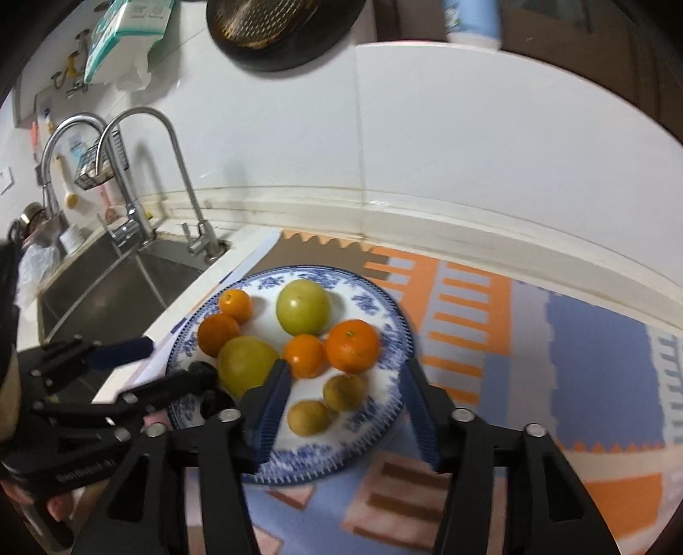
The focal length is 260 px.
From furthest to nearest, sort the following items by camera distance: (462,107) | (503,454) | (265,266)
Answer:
(265,266), (462,107), (503,454)

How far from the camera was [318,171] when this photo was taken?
31.8 cm

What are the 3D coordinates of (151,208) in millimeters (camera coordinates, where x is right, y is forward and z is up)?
(-509, 526, 224)

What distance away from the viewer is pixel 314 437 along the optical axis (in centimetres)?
15.6

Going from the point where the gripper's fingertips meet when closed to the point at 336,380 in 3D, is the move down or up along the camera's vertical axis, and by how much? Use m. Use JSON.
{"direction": "down", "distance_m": 0.021}

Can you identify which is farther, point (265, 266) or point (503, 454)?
point (265, 266)

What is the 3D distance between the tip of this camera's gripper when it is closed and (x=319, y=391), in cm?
7.0

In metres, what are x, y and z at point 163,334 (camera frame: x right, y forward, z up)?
(-0.206, 0.244, -0.046)

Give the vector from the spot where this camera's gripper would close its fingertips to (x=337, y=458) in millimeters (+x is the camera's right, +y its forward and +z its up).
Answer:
(-6, 10, -65)

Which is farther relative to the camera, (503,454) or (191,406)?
(191,406)

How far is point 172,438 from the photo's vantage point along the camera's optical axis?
0.06 m

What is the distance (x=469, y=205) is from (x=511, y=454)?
0.889 feet

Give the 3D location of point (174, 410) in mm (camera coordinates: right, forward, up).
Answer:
(-137, 163, -94)

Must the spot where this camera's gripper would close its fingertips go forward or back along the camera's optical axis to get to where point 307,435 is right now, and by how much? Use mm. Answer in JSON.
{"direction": "forward", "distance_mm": 24}

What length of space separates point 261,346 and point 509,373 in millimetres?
196

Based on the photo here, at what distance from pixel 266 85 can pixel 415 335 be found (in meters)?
0.34

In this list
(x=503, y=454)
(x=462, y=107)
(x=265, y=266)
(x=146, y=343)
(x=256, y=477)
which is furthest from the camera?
(x=265, y=266)

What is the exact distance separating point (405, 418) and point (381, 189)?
25.3cm

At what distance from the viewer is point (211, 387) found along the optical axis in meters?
0.18

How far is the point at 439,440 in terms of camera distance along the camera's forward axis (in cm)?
6.7

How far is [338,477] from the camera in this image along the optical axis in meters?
0.14

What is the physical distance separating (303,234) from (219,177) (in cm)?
21.1

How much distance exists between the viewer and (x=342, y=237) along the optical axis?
0.34 m

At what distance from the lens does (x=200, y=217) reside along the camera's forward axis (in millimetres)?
332

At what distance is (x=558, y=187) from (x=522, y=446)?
0.28 metres

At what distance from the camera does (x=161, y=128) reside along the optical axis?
352 mm

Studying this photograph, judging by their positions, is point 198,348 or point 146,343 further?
point 198,348
